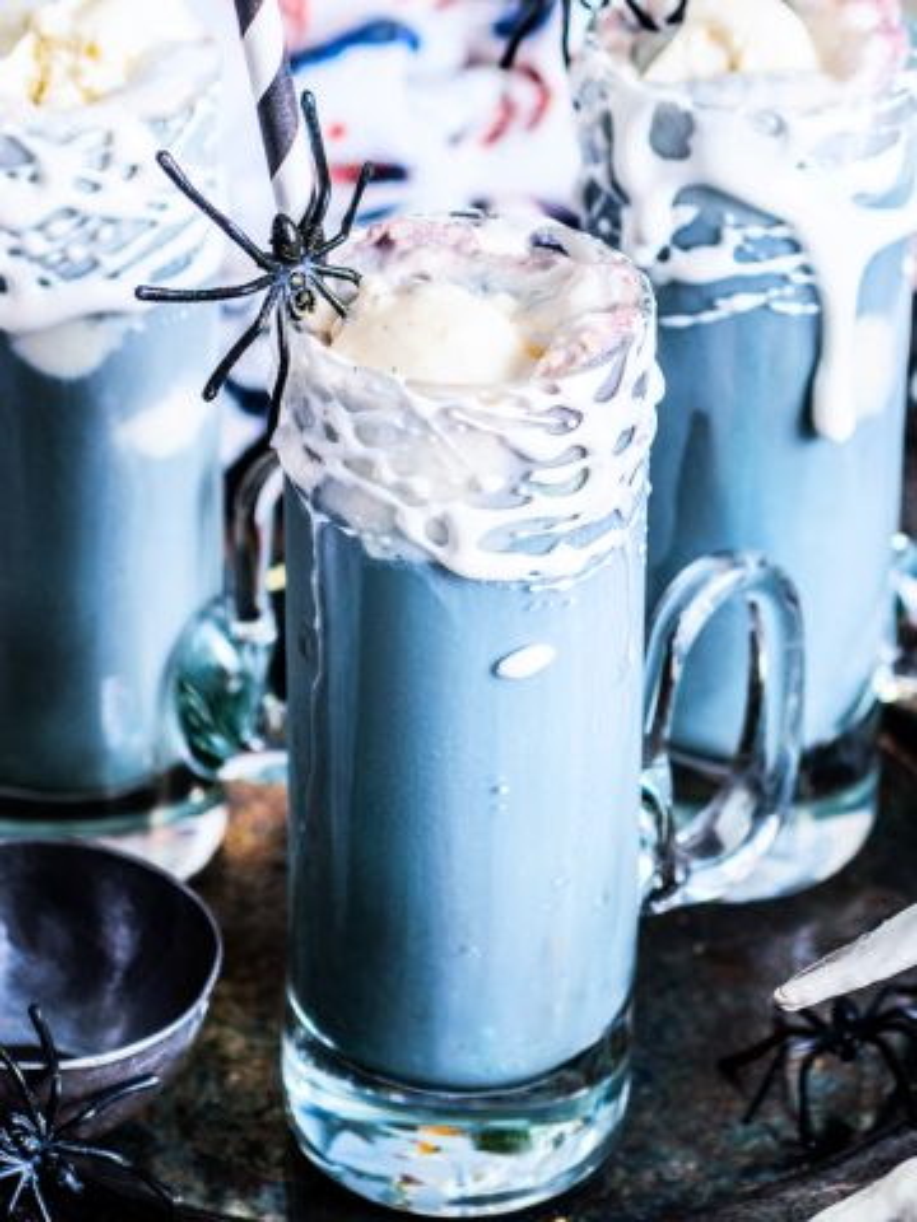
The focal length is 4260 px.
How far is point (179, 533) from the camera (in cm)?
74.2
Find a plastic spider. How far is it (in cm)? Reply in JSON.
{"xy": [276, 263], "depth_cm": 63.8}
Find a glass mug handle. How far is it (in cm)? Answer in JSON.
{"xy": [760, 742], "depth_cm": 73.2}
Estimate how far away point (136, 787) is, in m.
0.754
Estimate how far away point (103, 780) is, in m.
0.750
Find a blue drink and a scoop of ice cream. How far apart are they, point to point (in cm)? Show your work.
Blue drink: at (477, 711), depth ≈ 64.7 cm
Scoop of ice cream: at (434, 334), depth ≈ 63.7 cm
Difference in the image plane ≈ 5.7 cm
Depth difference = 64.7 − 63.7 = 1.0 cm
Distance = √(difference in the image plane² + depth difference²) = √(5.7² + 1.0²) = 5.8 cm
